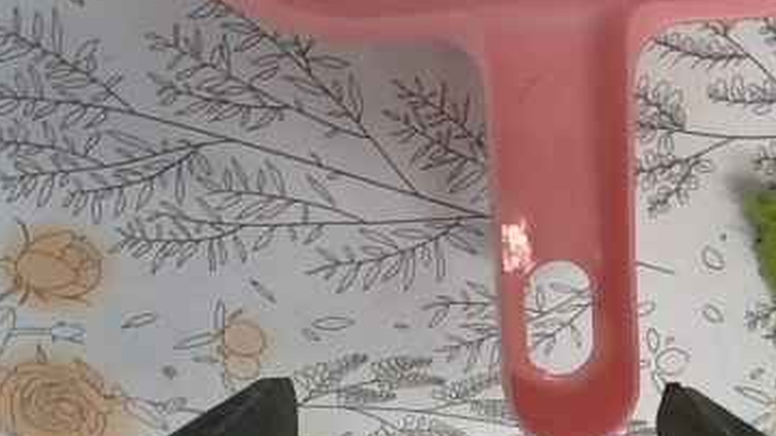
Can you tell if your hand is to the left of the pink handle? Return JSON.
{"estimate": true}
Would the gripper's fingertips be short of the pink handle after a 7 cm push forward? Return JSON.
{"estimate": false}
